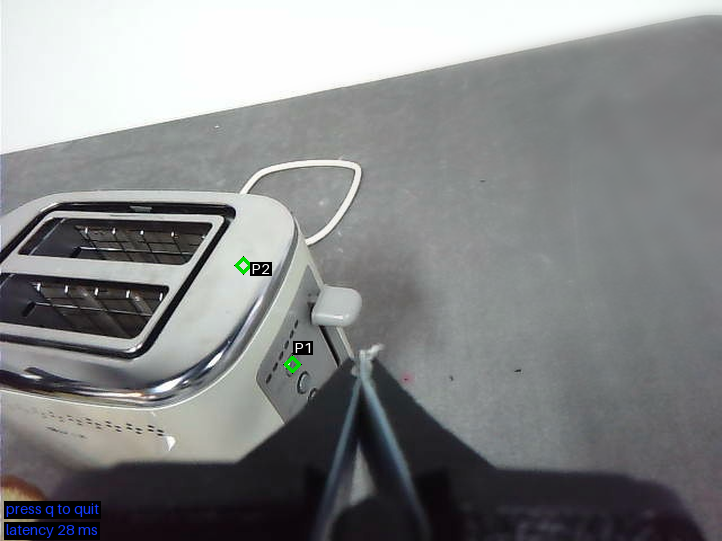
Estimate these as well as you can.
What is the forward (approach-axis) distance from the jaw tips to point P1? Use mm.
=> About 144 millimeters.
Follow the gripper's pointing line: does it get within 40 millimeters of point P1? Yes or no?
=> No.
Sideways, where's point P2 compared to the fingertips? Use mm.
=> Left: 71 millimeters.
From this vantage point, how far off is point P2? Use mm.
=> About 284 millimeters.
